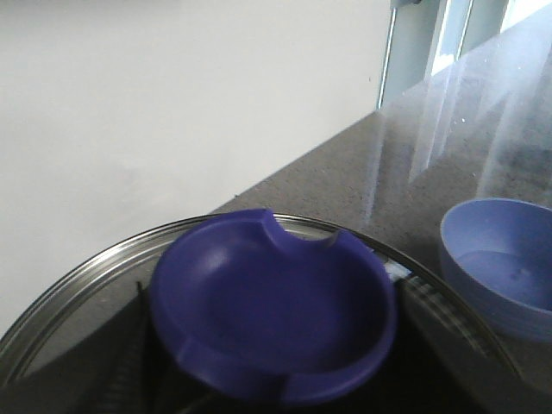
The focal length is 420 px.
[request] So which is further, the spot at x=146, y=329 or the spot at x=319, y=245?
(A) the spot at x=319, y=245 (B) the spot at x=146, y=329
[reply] (A)
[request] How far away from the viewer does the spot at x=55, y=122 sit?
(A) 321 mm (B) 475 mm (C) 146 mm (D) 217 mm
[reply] (A)
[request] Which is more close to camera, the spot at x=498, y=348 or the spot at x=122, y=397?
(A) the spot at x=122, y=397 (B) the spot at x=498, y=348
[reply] (A)
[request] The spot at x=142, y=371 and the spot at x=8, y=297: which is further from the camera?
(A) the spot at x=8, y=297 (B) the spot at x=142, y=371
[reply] (A)
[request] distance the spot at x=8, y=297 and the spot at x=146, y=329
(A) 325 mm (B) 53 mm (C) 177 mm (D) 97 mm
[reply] (A)
